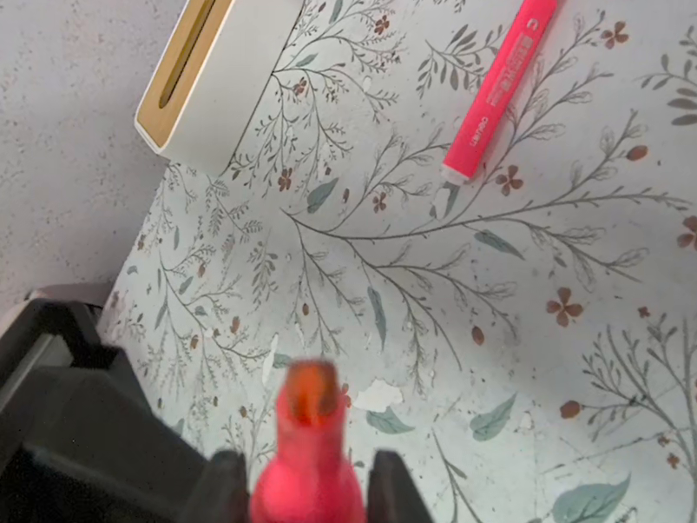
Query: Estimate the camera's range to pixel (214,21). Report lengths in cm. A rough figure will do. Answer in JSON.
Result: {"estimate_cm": 47}
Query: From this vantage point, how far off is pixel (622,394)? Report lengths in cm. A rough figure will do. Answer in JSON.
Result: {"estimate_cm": 23}
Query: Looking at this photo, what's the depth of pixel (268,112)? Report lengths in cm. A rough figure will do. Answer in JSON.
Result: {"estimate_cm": 48}
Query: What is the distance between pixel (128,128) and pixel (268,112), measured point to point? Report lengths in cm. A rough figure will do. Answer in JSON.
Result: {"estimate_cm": 26}
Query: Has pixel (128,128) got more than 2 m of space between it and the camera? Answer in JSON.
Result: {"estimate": false}
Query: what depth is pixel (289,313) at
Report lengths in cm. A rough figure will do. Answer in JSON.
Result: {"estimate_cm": 39}
